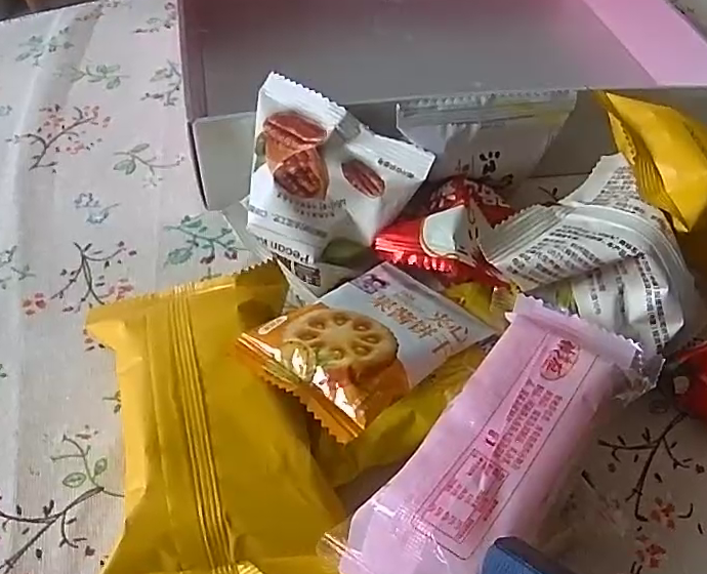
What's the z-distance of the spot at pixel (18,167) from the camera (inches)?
It's about 13.8 inches away.
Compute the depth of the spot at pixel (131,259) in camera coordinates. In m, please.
Looks like 0.306 metres.
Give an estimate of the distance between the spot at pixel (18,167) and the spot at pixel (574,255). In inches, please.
My estimate is 10.4 inches.
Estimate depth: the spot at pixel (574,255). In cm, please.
Maybe 23.2 centimetres.
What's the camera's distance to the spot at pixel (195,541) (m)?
0.193 metres.
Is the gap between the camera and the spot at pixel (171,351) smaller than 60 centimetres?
Yes.
